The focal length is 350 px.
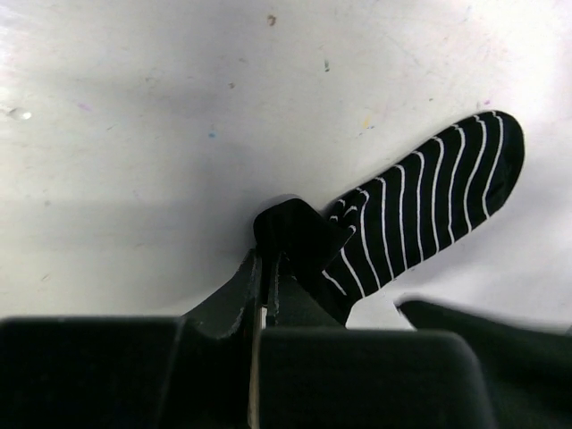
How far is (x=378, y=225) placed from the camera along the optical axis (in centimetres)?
17.5

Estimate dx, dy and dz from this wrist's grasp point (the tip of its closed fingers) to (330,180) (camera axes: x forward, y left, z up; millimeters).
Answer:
(3, -26, 33)

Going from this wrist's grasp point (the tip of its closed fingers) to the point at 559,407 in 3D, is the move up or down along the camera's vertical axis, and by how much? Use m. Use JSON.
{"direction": "down", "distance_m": 0.057}

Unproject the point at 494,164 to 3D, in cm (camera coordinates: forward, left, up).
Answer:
(19.1, -11.6, 2.9)

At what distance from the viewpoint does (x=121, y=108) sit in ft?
0.332

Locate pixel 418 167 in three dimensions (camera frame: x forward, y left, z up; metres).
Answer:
(0.168, -0.065, 0.024)

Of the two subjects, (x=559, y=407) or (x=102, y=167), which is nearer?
(x=102, y=167)

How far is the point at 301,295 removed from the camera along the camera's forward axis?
0.096m

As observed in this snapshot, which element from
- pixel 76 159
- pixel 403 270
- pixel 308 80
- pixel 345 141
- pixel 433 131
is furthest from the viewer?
pixel 403 270

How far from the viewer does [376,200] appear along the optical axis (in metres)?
0.166

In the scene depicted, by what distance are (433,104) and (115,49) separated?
12.9cm

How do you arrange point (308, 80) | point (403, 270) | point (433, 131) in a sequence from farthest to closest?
point (403, 270)
point (433, 131)
point (308, 80)

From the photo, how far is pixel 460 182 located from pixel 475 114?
3.5 cm

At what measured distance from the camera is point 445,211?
0.634 feet

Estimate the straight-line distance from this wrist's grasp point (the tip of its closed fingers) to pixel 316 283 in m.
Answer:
0.032

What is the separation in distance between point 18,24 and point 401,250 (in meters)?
0.181

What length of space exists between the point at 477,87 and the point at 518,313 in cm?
31.2

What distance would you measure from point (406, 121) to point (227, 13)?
90 millimetres

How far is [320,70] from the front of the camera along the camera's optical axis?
0.404ft

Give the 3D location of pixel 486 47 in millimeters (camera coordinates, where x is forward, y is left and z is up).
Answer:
(153, -90, 75)

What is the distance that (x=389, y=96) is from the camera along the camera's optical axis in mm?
143

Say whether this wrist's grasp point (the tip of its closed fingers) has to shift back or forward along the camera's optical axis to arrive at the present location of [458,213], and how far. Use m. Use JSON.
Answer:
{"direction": "forward", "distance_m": 0.050}

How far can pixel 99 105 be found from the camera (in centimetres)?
9.8

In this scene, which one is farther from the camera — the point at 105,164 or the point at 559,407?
the point at 559,407

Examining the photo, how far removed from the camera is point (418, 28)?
0.132 metres

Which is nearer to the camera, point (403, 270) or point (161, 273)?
point (161, 273)

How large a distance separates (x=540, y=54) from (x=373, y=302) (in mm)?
160
